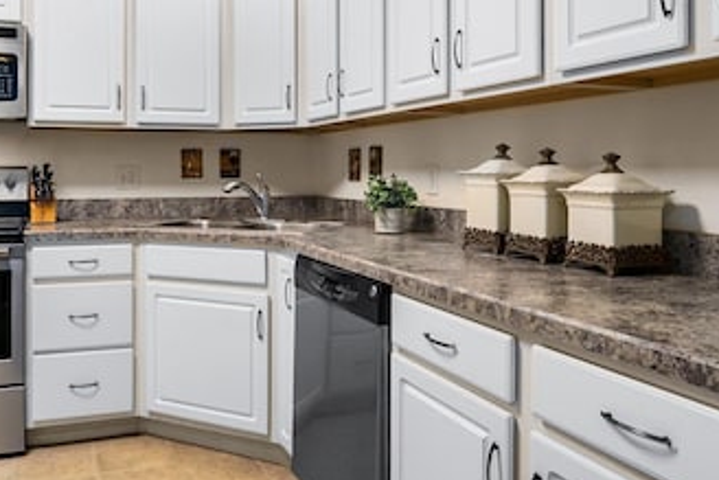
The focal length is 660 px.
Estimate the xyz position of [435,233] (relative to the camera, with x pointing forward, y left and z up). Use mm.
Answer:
(2590, -273, 36)

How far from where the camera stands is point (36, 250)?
2.53 m

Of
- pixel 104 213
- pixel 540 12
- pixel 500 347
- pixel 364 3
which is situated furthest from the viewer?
pixel 104 213

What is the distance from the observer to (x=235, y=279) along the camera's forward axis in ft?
8.46

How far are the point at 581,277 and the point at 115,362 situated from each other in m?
1.91

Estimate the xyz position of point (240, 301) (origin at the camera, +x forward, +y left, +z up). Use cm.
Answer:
(259, 47, -23)

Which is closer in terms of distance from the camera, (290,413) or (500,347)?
(500,347)

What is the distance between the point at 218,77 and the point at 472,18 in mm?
1528

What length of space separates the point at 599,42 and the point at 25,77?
2.29 m

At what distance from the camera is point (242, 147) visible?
3.42 m

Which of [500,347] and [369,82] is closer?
[500,347]

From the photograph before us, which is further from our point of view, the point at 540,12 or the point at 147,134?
the point at 147,134

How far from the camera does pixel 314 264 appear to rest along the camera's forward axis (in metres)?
2.12

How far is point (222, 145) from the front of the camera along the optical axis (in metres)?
3.37

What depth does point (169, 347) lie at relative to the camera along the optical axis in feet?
8.88

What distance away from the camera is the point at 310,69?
9.32 feet

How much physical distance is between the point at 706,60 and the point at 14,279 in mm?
2379

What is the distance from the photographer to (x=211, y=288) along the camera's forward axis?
262 centimetres

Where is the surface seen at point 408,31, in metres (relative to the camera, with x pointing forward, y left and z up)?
(2.14, -0.16, 0.69)

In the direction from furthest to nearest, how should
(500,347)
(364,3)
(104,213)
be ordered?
(104,213), (364,3), (500,347)

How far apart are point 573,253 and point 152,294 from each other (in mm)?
1694

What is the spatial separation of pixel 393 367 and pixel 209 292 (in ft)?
3.65

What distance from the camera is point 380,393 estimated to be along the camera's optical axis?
1785 millimetres
